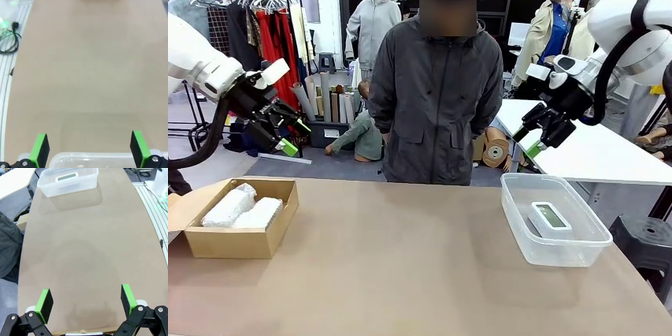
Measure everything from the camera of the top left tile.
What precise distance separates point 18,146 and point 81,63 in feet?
1.109

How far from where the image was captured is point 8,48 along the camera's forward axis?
0.721m

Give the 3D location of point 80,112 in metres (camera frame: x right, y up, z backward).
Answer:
(-0.010, -0.083, -0.449)

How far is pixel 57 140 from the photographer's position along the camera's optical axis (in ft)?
1.399

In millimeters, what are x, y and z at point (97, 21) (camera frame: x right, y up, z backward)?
(49, 237, -557)

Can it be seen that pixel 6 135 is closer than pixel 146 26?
Yes

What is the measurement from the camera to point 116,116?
436mm

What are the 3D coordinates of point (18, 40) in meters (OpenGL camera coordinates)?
(-0.329, 0.225, -0.719)

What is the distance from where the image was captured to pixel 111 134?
420 mm

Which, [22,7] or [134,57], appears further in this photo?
[22,7]

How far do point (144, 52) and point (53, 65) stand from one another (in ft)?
1.024

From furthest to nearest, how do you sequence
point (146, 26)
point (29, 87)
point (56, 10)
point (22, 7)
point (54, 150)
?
point (22, 7) > point (56, 10) > point (146, 26) > point (29, 87) > point (54, 150)

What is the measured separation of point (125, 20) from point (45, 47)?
319mm

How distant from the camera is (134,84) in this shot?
18.31 inches

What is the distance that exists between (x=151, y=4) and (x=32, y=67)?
1.840 feet

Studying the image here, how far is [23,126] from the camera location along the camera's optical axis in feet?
1.468

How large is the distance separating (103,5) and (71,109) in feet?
1.448

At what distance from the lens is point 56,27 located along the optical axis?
1.848 feet

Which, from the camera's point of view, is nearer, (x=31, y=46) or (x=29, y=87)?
(x=29, y=87)

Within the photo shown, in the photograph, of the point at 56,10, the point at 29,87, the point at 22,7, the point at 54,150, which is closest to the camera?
the point at 54,150

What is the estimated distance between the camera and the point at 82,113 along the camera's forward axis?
1.473ft

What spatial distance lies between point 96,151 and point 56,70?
28.2 cm

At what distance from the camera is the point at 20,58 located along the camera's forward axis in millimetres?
531
